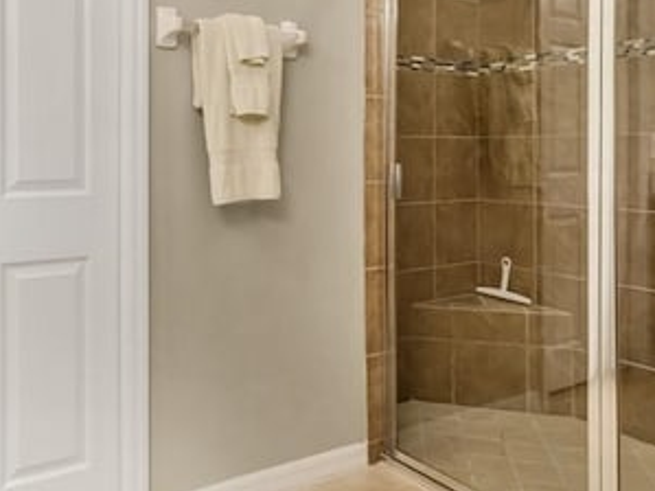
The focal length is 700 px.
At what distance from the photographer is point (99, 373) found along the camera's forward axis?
6.49ft

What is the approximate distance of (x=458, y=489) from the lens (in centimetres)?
241

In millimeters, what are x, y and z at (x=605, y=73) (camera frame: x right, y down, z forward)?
(725, -462, 1946)

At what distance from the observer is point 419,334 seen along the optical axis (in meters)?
2.67

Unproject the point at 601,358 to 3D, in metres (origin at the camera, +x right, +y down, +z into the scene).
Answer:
(0.71, 0.29, 2.03)

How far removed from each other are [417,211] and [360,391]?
665 millimetres

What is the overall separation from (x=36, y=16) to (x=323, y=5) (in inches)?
38.1

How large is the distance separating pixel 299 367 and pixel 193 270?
53cm

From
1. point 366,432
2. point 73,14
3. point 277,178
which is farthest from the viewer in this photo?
point 366,432

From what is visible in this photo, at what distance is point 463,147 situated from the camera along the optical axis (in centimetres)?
251

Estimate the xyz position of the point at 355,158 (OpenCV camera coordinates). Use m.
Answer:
(0.09, -0.31, 2.47)

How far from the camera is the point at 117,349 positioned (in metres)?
1.99

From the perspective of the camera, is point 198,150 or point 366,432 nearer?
point 198,150

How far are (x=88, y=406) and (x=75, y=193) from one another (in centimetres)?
61

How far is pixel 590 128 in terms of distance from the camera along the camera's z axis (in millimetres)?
2014

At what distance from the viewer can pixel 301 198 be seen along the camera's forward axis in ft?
7.68

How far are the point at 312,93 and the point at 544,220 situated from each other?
825 mm

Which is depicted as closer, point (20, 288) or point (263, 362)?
point (20, 288)

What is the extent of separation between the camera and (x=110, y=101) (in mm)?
1887

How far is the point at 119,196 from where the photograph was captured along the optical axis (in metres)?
1.94

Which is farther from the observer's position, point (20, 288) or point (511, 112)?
point (511, 112)

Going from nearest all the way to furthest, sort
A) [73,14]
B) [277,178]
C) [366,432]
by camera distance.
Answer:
[73,14] → [277,178] → [366,432]

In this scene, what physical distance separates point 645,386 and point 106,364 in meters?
1.49
